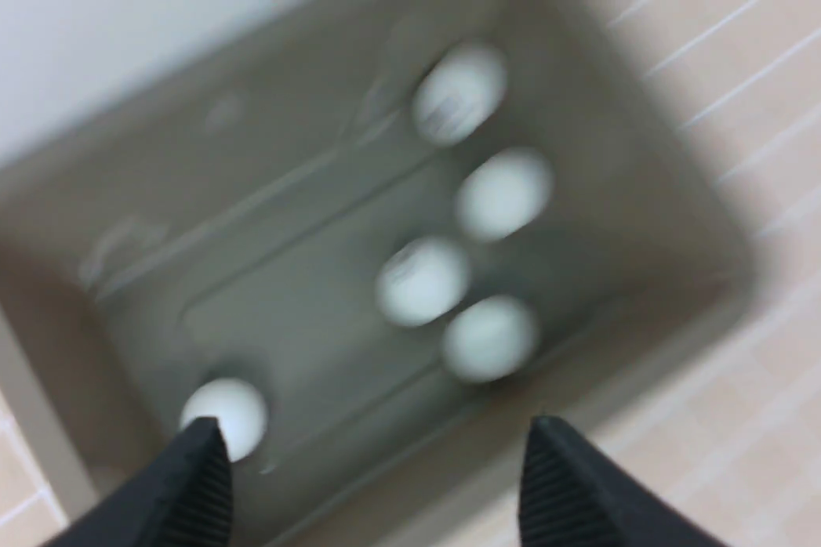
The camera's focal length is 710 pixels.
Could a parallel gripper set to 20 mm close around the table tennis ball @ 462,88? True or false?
false
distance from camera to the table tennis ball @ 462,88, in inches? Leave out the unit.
15.2
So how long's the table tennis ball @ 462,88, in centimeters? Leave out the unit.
6.2
